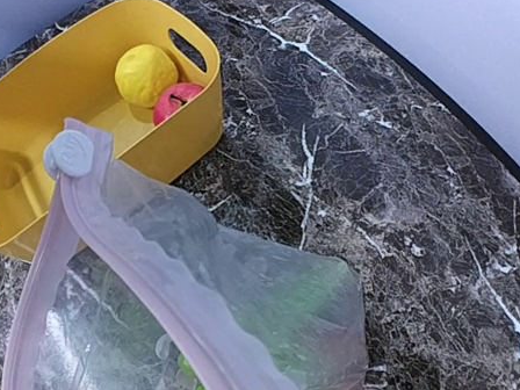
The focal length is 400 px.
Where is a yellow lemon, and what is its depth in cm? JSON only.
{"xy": [145, 72], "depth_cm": 42.8}
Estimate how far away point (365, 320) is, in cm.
36.8
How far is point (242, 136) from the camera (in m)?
0.461
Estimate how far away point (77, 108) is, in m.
0.480
